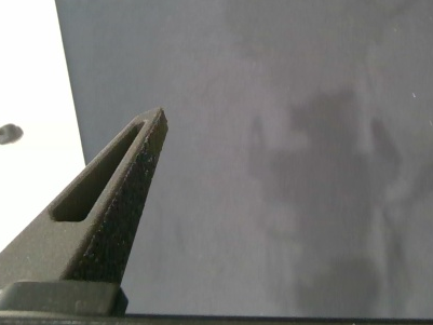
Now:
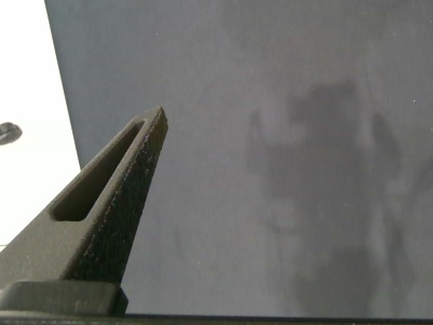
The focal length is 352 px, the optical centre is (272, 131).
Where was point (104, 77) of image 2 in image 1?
[109, 71]
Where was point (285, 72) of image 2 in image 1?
[287, 67]
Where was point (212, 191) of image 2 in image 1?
[214, 184]
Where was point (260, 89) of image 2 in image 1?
[263, 83]
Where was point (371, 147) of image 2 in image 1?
[372, 141]
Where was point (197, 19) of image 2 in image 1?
[201, 15]
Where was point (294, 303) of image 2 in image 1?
[294, 297]
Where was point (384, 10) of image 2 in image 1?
[385, 6]
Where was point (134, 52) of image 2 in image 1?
[139, 46]
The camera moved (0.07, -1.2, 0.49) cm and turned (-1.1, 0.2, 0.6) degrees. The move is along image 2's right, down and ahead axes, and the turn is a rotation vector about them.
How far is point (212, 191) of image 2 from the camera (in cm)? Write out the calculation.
Same point in image 1: (214, 184)
Lens distortion: small
Without the rotation = (214, 184) rotated by (1.1, -0.2, -0.6) degrees = (213, 178)
Parallax in y = 178 - 191 = -13 px
Pixels from centre = 178 - 131 = 47 px
Depth = (focal length * move down - pixels from centre * move ahead) / parallax = (352 * (-1.2) - 47 * 0.49) / (-13) = (-422.4 - 23.03) / (-13) = -445.43 / (-13) = 34.3 cm
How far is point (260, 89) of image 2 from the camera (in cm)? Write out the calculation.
Same point in image 1: (263, 83)
Lens distortion: small
Without the rotation = (263, 83) rotated by (1.1, -0.2, -0.6) degrees = (261, 76)
Parallax in y = 76 - 89 = -13 px
Pixels from centre = 76 - 131 = -55 px
Depth = (focal length * move down - pixels from centre * move ahead) / parallax = (352 * (-1.2) - (-55) * 0.49) / (-13) = (-422.4 - (-26.95)) / (-13) = -395.45 / (-13) = 30.4 cm
